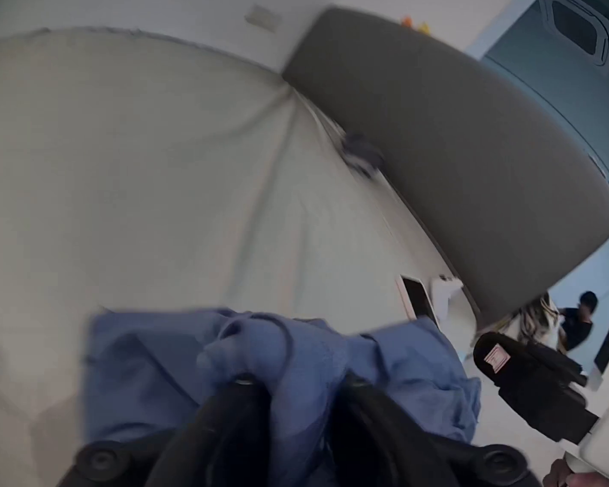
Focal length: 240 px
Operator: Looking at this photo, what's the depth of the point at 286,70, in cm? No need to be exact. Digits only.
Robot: 111
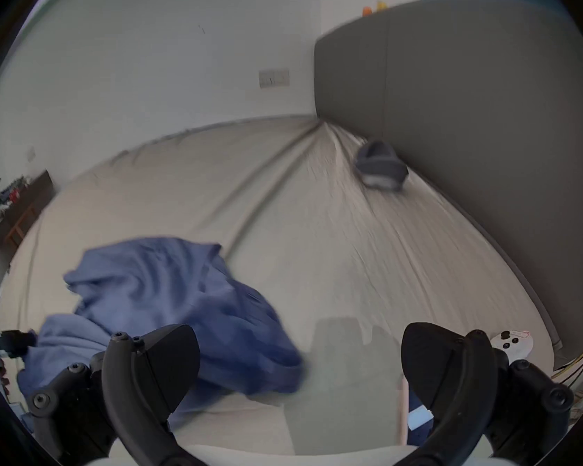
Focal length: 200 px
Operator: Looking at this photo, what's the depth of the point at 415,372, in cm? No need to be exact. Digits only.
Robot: 6
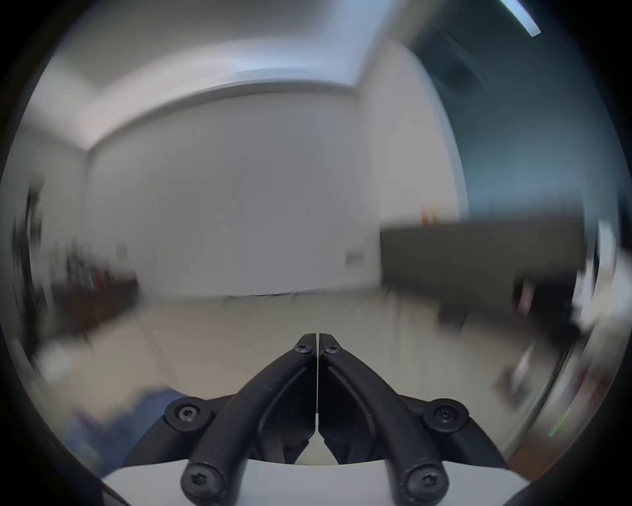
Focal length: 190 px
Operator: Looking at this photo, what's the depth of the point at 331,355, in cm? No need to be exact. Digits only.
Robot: 8
